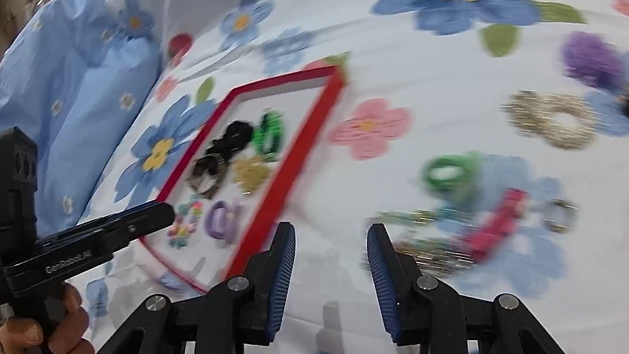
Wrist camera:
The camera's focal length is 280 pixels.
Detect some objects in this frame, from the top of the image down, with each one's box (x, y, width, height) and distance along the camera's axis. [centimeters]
- red and white tray: [141, 66, 202, 226], 36.2 cm
- pearl hair tie: [502, 90, 96, 59], 19.0 cm
- beaded bracelet: [252, 110, 32, 52], 33.9 cm
- black hair clip: [188, 121, 66, 78], 34.5 cm
- green hair tie: [422, 152, 59, 48], 19.6 cm
- pink hair clip: [462, 188, 66, 75], 15.7 cm
- beaded bracelet: [167, 192, 36, 56], 32.4 cm
- purple hair tie: [204, 200, 37, 42], 27.1 cm
- beaded bracelet: [367, 205, 107, 22], 19.6 cm

